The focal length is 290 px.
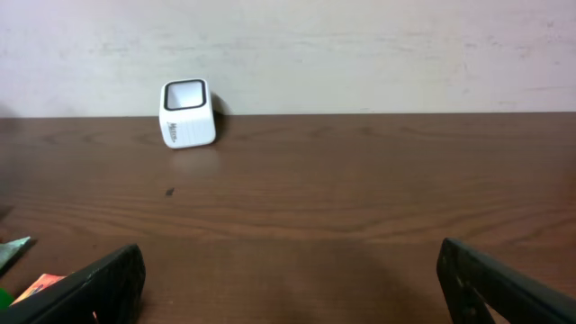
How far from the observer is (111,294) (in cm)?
7.7

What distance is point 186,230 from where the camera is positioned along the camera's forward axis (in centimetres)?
33.7

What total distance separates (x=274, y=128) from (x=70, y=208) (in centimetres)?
34.2

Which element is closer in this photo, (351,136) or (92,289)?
(92,289)

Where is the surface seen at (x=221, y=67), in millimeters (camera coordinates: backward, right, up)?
(-575, -125, 183)

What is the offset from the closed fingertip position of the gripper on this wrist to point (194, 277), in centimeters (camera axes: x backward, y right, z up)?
(-18.8, -8.8, -7.9)

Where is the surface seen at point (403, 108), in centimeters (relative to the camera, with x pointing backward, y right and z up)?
(-58.2, 23.6, 10.5)

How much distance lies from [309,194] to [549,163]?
0.355 m

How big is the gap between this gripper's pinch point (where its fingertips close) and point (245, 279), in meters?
0.204

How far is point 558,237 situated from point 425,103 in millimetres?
331

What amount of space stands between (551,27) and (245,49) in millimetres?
524

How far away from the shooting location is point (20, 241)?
31.9cm

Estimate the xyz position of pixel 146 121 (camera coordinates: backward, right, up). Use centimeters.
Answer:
(-62.2, -29.8, 8.5)

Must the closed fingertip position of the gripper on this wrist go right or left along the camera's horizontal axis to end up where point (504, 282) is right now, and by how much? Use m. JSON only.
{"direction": "right", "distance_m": 0.052}

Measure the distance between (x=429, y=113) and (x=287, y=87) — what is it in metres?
0.290

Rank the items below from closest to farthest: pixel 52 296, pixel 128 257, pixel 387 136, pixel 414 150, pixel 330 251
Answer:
pixel 52 296
pixel 128 257
pixel 330 251
pixel 414 150
pixel 387 136

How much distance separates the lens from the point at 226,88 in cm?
59.6

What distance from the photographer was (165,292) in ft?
0.885

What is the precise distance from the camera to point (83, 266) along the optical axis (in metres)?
0.299

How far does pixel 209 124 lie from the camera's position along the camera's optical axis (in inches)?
19.51

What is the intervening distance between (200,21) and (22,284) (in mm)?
462

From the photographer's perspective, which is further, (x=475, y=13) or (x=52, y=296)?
(x=475, y=13)

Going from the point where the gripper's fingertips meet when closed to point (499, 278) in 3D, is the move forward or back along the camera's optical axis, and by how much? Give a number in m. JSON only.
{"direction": "back", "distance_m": 0.025}

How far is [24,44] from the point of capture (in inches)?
23.24

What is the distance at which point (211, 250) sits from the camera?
0.310 metres

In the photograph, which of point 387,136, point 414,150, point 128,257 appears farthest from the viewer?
point 387,136
